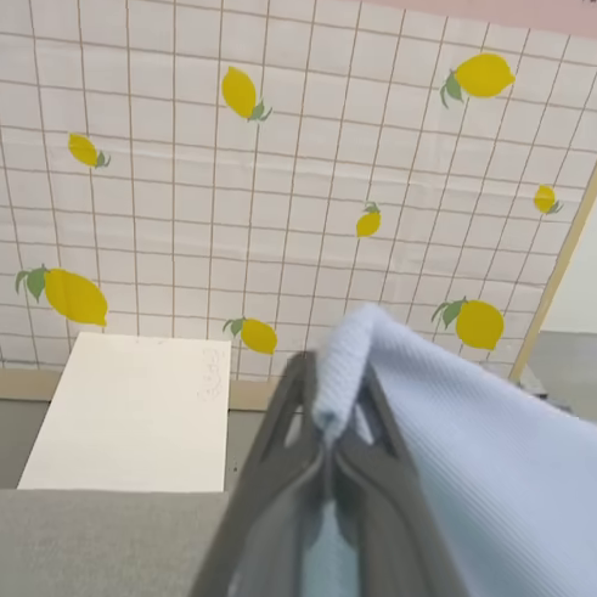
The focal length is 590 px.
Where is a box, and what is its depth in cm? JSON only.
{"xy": [130, 416], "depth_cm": 74.9}
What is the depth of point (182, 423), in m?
0.747
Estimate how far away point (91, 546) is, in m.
0.360
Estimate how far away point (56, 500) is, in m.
0.396
